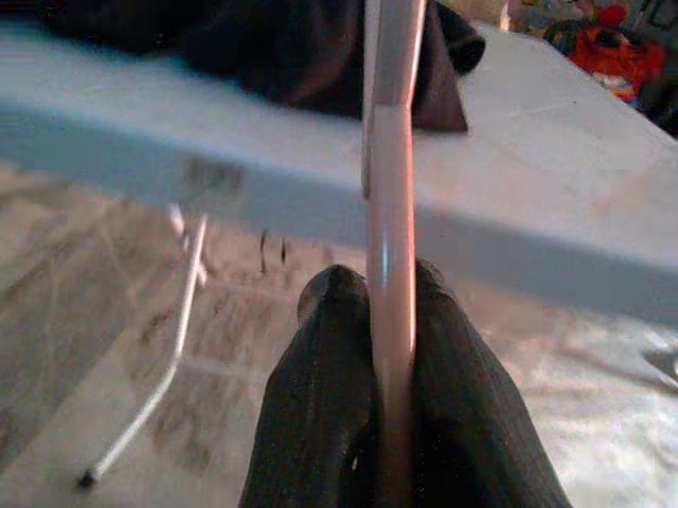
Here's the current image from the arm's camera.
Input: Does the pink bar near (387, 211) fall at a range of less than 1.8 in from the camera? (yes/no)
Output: no
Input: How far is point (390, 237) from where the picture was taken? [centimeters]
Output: That's 7 cm.
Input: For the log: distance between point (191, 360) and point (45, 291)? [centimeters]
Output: approx 40 cm
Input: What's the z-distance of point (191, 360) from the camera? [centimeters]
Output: It's 92 cm away.
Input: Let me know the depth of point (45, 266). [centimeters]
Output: Looks like 106 cm.
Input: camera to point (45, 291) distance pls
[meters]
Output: Its depth is about 1.00 m.
